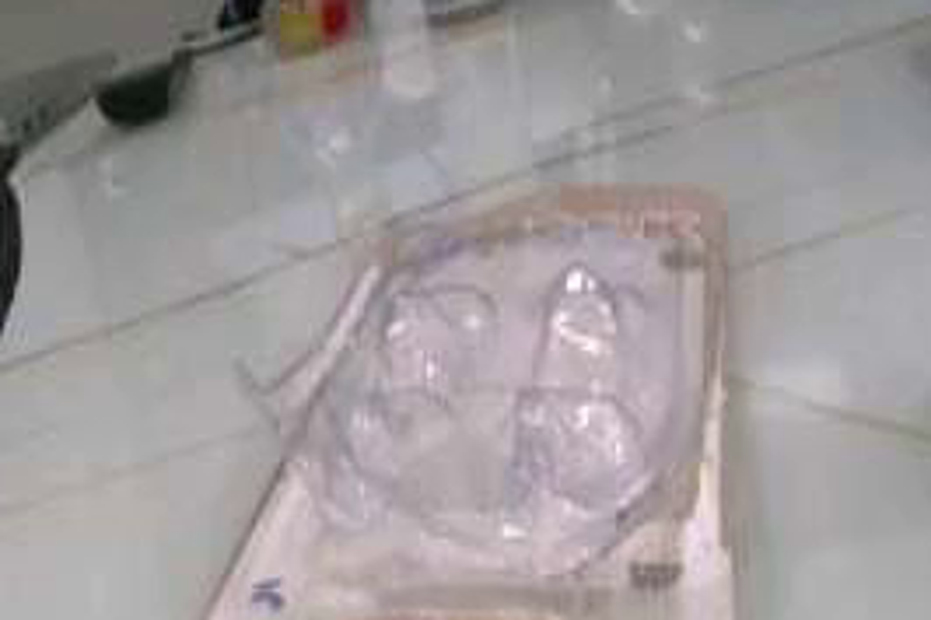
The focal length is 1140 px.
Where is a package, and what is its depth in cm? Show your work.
Location: (498, 481)
Edges: (280, 440), (717, 431)
Apparent size = sqrt((717 - 280)^2 + (440 - 431)^2) = 437 px
Actual size: about 10.0 cm
Depth = focal length * actual size / apparent size = 1140 * 10.0 / 437 = 26.1 cm
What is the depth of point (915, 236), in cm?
30.8
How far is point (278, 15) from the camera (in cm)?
75.8
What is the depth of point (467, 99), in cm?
54.7
